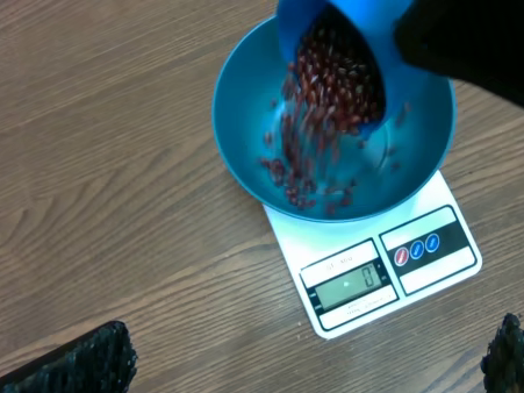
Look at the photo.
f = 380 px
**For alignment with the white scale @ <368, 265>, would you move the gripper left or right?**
right

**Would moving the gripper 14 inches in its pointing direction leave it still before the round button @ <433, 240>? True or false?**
false

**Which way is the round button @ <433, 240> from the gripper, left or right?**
right

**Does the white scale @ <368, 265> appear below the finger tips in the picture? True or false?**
false

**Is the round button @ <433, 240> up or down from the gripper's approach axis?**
down

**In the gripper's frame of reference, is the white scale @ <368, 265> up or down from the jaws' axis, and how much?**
4.2 inches down

